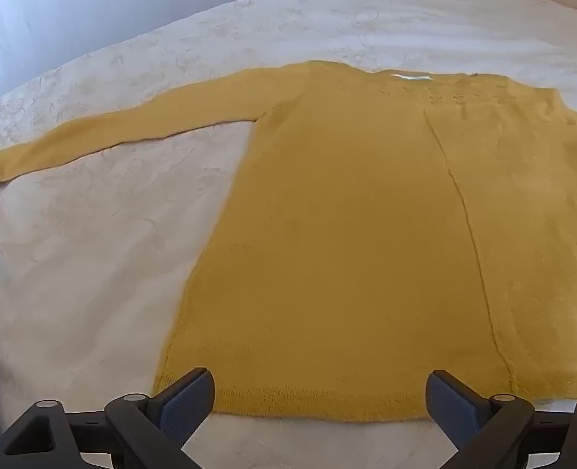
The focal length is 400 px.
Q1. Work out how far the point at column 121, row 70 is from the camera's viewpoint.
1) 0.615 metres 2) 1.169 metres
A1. 1) 0.615 metres

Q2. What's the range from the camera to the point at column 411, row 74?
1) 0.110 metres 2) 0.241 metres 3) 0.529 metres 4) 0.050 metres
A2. 3) 0.529 metres

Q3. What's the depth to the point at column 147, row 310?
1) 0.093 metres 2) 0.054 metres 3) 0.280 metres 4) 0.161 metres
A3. 3) 0.280 metres

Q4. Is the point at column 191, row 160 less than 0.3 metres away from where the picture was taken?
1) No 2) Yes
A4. 1) No

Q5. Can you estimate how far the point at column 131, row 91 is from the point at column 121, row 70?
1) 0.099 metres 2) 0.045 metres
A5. 1) 0.099 metres

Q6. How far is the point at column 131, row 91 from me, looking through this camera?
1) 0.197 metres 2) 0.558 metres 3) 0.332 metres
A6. 2) 0.558 metres

